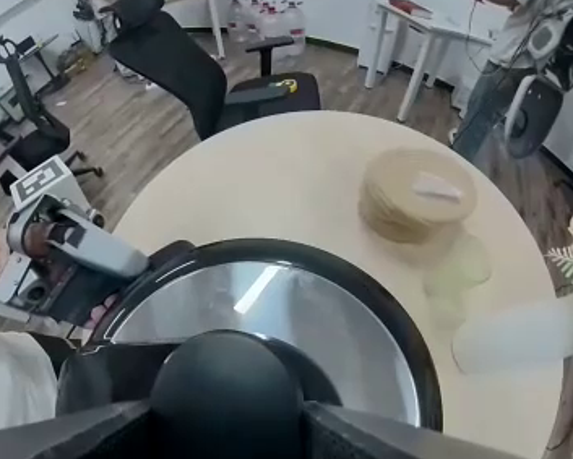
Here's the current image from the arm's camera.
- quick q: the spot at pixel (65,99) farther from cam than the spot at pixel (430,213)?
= yep
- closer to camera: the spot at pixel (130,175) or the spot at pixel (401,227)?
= spot at pixel (401,227)
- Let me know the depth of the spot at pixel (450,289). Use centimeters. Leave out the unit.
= 40.3
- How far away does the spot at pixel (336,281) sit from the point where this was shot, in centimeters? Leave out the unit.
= 14.7
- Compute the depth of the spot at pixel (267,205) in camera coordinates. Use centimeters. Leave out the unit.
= 47.2
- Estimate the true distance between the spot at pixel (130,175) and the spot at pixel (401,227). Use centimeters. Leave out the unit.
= 172.6
